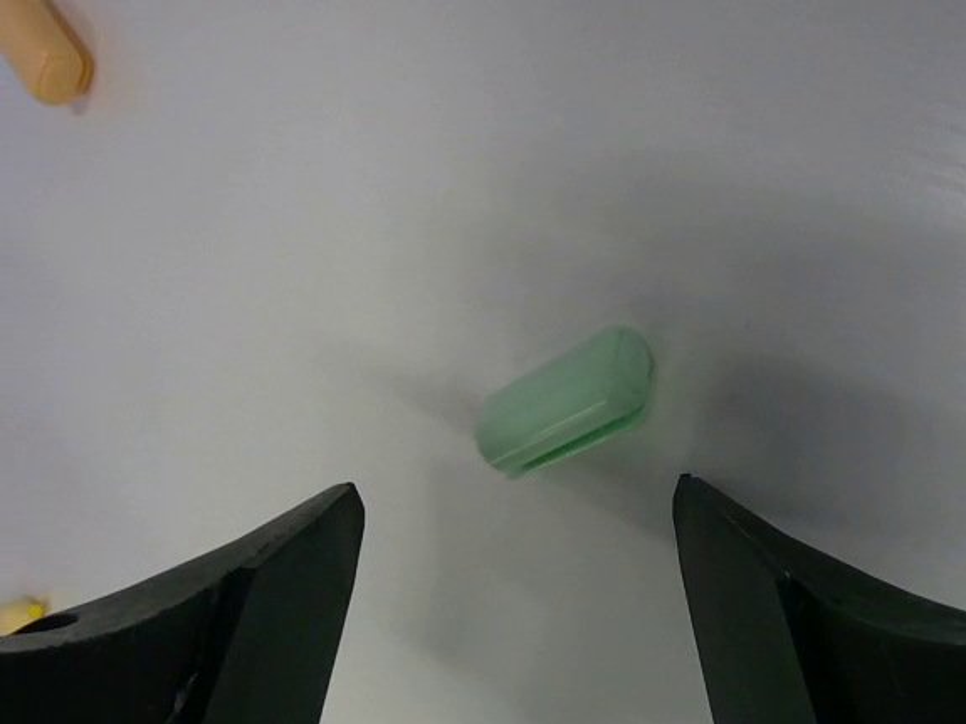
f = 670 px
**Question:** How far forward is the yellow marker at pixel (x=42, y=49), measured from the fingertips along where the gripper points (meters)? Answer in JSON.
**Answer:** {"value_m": 0.151}

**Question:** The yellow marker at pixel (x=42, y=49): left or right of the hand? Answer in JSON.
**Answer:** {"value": "left"}

